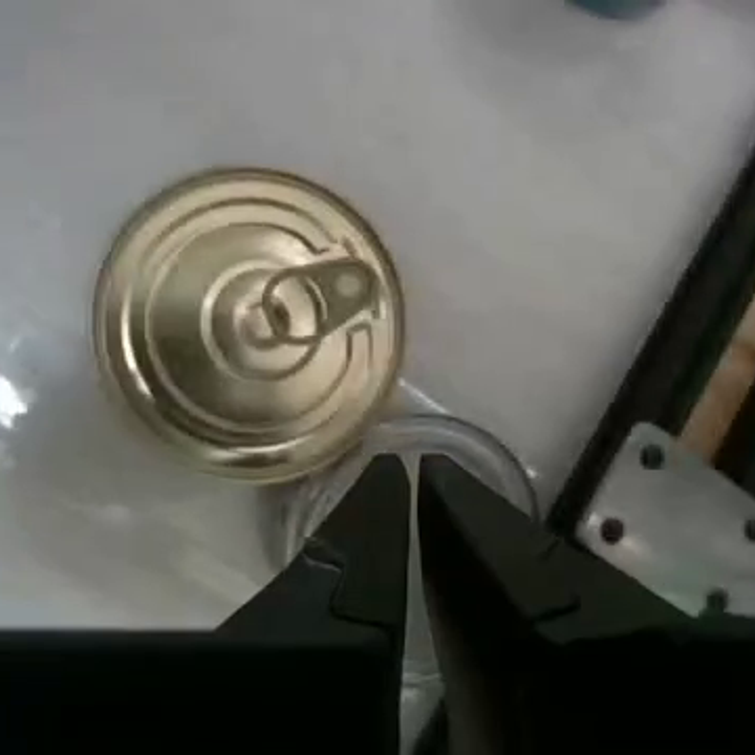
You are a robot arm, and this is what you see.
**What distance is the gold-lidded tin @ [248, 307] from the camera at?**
Roughly 23.5 cm.

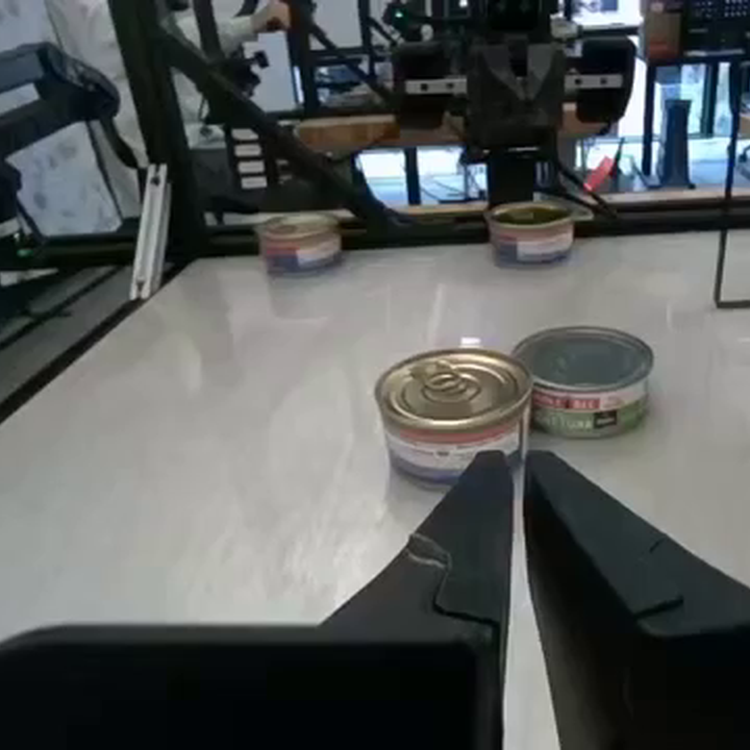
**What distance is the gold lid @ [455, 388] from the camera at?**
Roughly 37.9 cm.

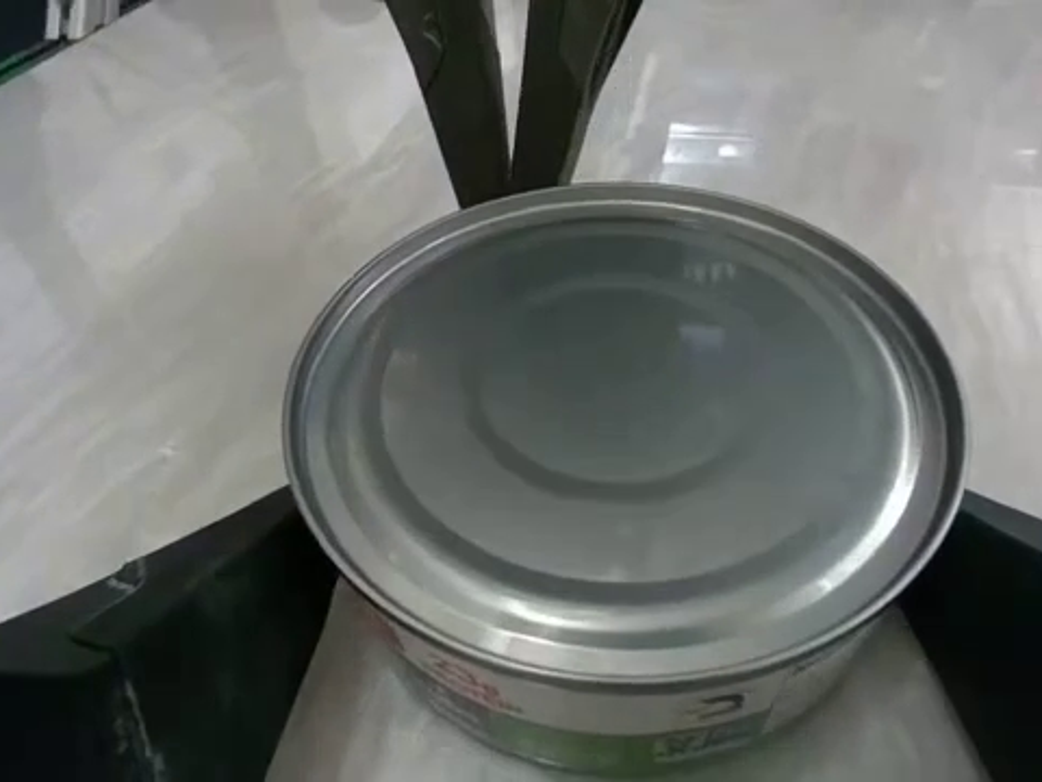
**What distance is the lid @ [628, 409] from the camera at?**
Roughly 9.6 cm.

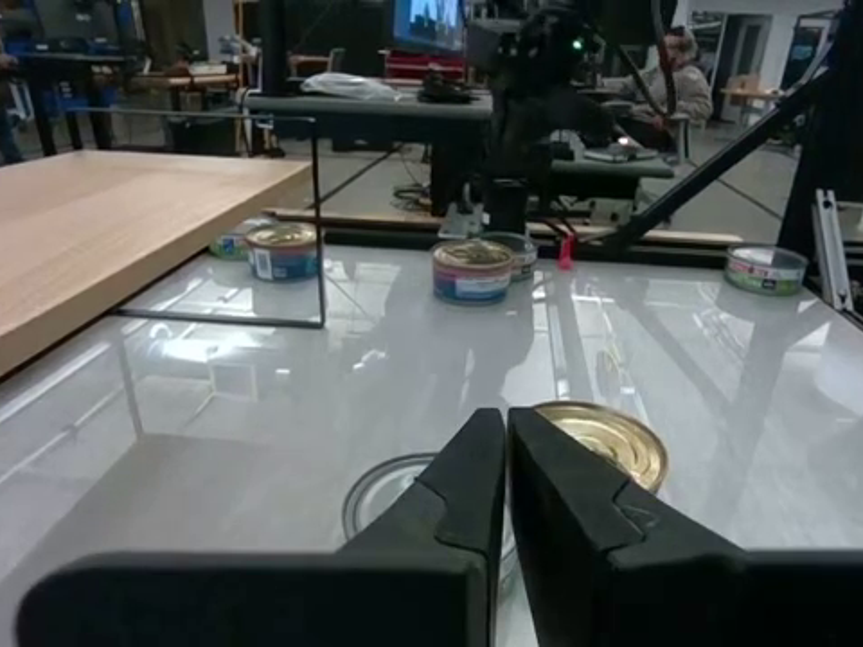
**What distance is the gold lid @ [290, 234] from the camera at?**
Roughly 62.6 cm.

